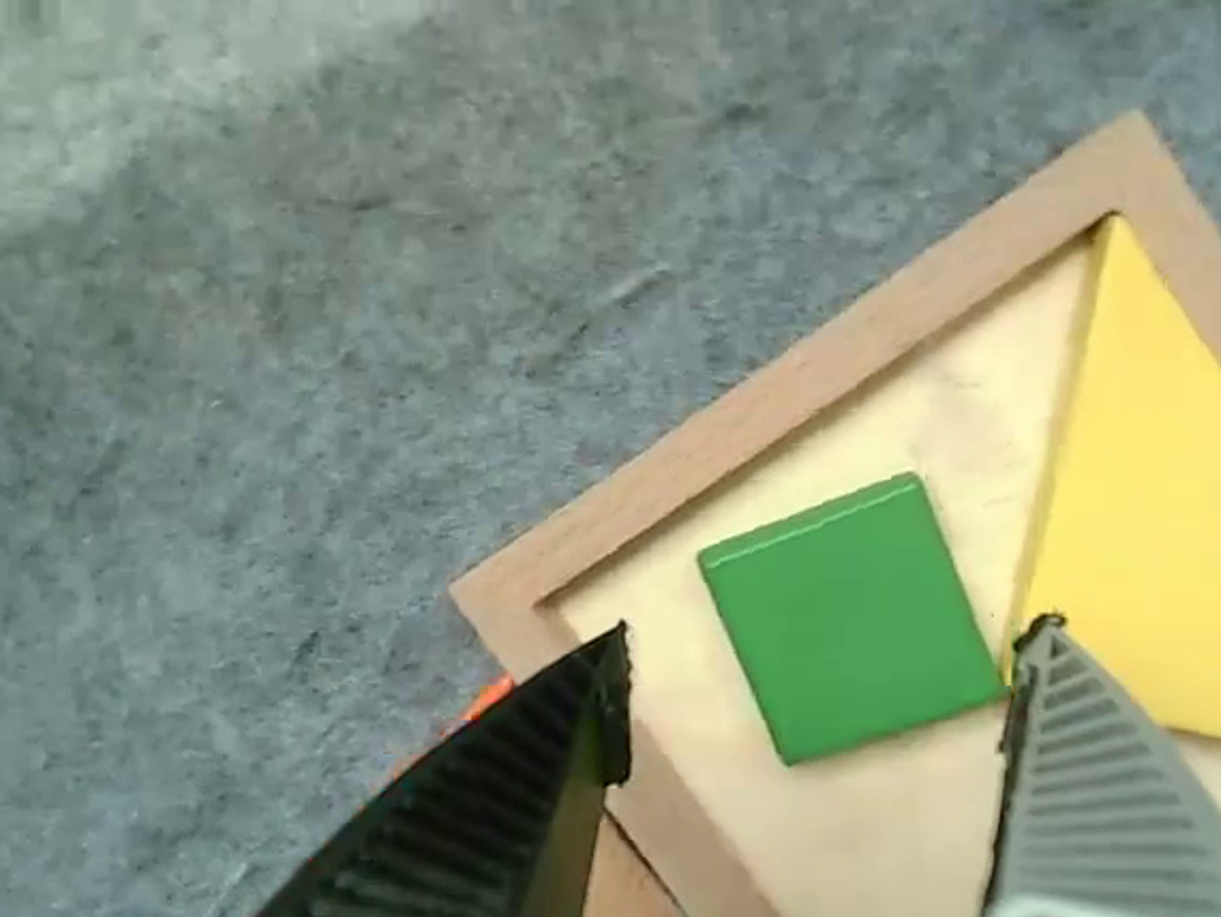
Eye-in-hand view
gripper opening for the flat green square: 3.4 centimetres
the yellow triangle distance to camera: 13.6 centimetres
lens-to-wooden tray distance: 13.5 centimetres
distance from camera to the flat green square: 14.2 centimetres
